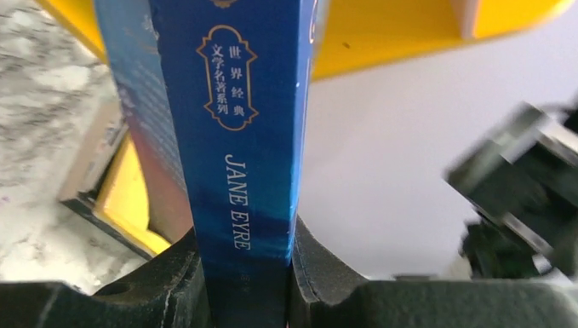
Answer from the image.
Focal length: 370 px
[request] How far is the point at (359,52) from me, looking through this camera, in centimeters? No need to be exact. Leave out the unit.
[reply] 46
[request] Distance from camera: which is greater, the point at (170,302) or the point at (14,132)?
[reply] point at (14,132)
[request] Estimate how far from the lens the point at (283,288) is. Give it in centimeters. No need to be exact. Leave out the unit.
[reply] 10
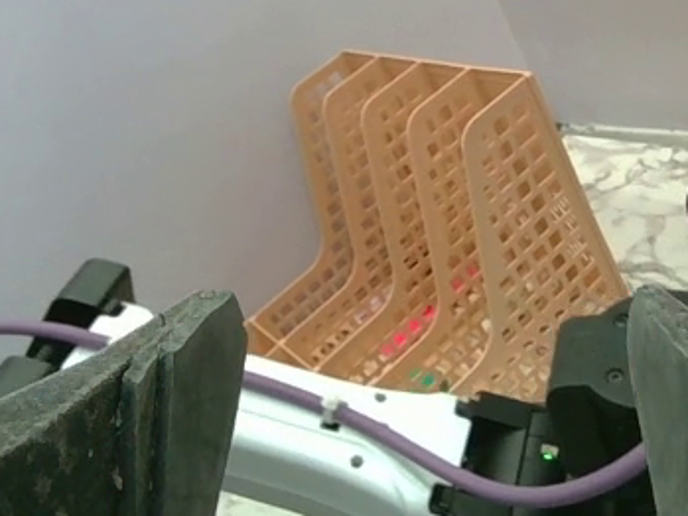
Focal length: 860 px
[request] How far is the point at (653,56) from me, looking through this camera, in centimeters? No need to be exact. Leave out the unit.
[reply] 96
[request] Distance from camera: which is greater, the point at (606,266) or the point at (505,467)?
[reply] point at (606,266)
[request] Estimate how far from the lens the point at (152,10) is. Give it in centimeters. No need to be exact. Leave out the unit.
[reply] 87
